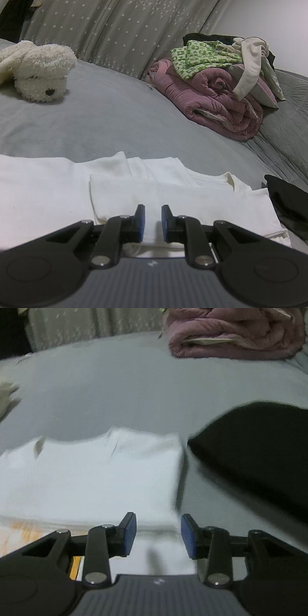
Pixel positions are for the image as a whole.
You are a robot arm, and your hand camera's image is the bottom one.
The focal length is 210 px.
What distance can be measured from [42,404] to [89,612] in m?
0.53

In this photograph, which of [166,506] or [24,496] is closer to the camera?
[166,506]

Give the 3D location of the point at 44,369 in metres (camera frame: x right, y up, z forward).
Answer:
(-0.458, 0.387, 0.733)

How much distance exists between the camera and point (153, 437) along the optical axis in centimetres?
28.9

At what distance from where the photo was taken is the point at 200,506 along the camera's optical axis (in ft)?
0.71

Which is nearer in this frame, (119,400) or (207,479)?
(207,479)

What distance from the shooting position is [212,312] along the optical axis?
0.54 m

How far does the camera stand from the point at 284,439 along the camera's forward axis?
0.20 metres

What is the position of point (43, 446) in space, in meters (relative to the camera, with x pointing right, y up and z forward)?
(-0.185, 0.027, 0.318)

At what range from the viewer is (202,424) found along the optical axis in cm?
32.5

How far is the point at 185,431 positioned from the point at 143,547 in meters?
0.19

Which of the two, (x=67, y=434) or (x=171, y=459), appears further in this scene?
(x=67, y=434)

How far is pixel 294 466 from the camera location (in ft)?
0.55

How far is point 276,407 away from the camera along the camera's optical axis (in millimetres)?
239

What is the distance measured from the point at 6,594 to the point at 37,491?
23.6 centimetres

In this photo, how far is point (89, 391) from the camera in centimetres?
47.5

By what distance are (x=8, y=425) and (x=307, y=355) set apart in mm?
920

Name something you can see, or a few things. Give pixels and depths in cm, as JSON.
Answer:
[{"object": "folded black garment", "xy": [283, 463], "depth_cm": 17.6}, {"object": "shirt", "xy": [100, 472], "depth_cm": 25.7}]
